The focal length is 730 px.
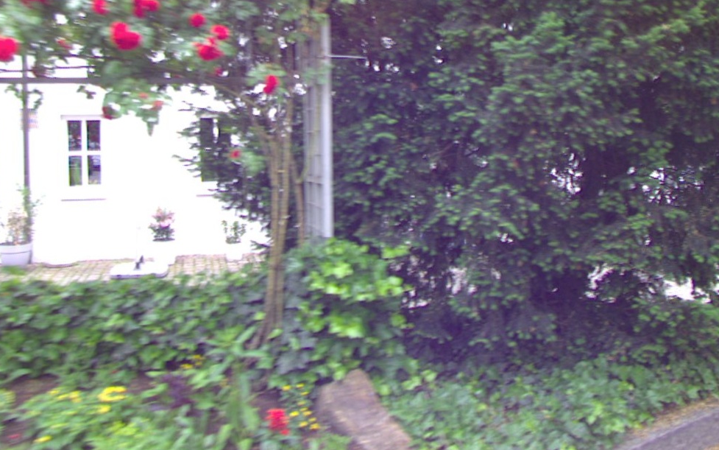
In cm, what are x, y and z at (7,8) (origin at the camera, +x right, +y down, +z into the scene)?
(-154, -91, 306)

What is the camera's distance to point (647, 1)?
3082mm

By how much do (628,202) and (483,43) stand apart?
3.57 feet

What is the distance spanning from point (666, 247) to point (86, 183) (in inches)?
399

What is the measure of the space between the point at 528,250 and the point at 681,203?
873 millimetres

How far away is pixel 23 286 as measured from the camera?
9.86 metres

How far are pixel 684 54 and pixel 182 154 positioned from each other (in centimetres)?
347

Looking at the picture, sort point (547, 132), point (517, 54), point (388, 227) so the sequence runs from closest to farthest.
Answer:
point (517, 54) < point (547, 132) < point (388, 227)

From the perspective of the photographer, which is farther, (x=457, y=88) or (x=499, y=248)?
(x=499, y=248)

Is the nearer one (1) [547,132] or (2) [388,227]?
(1) [547,132]

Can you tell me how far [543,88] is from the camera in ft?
10.8

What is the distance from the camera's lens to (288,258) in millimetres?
5412

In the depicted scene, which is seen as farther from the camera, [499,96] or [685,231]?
[685,231]

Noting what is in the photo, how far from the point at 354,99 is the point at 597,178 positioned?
1502 millimetres

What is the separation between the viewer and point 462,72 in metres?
3.68

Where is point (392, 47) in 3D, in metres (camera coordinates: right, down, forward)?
(0.19, -0.96, 4.04)

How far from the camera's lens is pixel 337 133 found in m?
3.95

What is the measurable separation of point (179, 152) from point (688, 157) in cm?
344

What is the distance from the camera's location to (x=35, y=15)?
10.4 feet

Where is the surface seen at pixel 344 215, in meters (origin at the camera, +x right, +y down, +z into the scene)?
(-0.08, -0.06, 4.06)

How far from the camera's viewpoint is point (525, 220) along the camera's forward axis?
142 inches

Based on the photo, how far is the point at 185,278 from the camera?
34.4ft

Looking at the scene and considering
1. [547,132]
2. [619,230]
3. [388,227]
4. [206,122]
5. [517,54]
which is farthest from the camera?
[206,122]
